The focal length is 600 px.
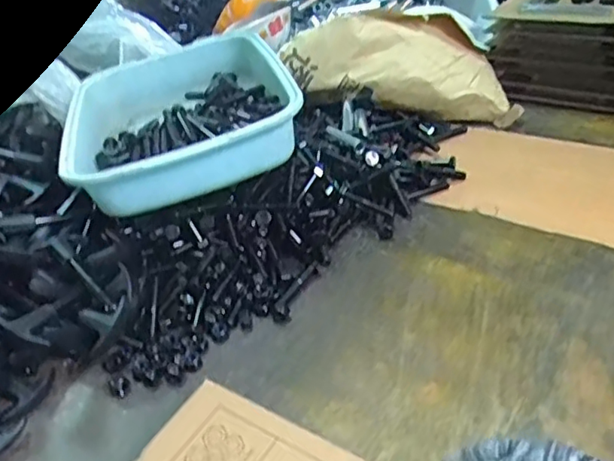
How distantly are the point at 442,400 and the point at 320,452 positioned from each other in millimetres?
109

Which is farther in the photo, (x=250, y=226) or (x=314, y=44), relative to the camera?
(x=314, y=44)

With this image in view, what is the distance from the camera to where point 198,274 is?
1.836ft

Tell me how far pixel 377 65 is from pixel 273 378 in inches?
17.53

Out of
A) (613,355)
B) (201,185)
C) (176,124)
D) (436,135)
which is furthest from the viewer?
(436,135)

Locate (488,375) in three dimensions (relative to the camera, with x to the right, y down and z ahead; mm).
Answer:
(140, 112, 459)

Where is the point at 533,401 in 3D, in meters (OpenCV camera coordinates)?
(0.165, 0.124, 0.435)

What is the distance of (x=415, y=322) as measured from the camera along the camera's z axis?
1.688 ft

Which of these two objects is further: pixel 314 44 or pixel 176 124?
pixel 314 44

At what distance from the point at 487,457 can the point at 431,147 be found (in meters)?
0.474

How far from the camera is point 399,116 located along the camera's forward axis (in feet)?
2.583

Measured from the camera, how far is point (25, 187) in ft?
2.348

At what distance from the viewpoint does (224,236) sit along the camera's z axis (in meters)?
0.603

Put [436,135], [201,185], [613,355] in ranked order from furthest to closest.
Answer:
[436,135]
[201,185]
[613,355]

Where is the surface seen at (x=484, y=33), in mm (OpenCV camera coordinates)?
(240, -266, 805)

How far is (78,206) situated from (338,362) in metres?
0.333

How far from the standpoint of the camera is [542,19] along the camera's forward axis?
744mm

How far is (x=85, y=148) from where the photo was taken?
63.2 centimetres

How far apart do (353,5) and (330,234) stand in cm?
48.2

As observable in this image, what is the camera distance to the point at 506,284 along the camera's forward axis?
0.539m

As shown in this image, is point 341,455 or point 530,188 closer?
point 341,455

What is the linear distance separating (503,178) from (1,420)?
55.0cm

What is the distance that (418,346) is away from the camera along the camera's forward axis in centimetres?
49.2
